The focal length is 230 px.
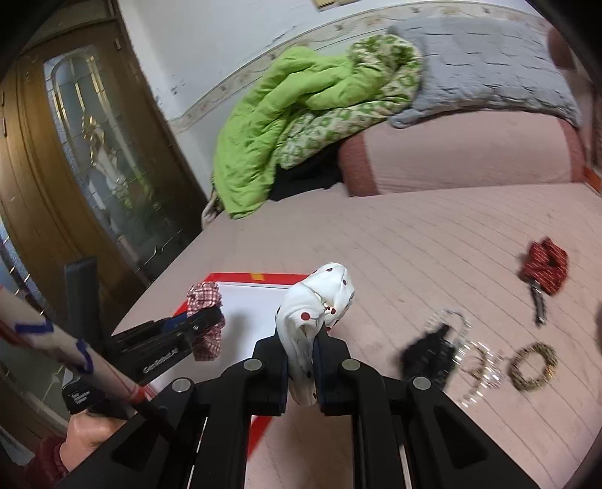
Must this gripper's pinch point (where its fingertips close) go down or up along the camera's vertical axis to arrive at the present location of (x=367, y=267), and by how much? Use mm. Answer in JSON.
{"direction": "up", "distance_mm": 24}

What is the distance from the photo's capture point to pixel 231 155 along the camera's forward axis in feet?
2.389

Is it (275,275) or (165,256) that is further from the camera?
(165,256)

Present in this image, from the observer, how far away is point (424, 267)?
304 millimetres

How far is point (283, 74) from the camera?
0.578 metres

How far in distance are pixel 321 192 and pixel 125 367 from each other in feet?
2.154

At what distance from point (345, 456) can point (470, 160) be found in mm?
626

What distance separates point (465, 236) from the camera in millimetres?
312

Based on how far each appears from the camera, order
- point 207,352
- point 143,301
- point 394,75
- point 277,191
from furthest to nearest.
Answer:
point 277,191
point 143,301
point 394,75
point 207,352

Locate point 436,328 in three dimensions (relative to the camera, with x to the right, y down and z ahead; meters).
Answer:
(0.161, 0.079, 0.224)

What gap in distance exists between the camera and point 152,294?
589 millimetres

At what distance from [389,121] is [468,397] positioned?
2.012 ft

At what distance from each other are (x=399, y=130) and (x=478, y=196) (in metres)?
0.261

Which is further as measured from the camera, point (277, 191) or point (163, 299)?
point (277, 191)

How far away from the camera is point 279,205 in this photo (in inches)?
27.15

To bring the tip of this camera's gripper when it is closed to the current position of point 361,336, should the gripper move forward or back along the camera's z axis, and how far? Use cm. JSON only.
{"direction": "forward", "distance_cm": 13.2}

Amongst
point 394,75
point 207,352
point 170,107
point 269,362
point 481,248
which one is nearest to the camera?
point 269,362

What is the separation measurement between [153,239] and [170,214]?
165 millimetres

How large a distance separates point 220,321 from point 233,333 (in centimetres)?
10.8

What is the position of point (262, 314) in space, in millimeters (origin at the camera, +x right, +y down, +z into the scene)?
(-53, 84, 344)

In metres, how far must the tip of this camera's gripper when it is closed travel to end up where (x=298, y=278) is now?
0.226

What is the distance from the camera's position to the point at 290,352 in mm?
89

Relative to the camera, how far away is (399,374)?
0.201 metres

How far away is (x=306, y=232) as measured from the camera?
20.54 inches

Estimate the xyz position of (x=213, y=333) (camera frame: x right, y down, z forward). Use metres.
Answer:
(-0.089, 0.078, 0.225)

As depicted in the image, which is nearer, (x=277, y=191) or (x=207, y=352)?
(x=207, y=352)

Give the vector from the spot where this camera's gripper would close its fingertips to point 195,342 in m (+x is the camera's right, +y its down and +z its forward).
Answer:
(-0.105, 0.048, 0.082)
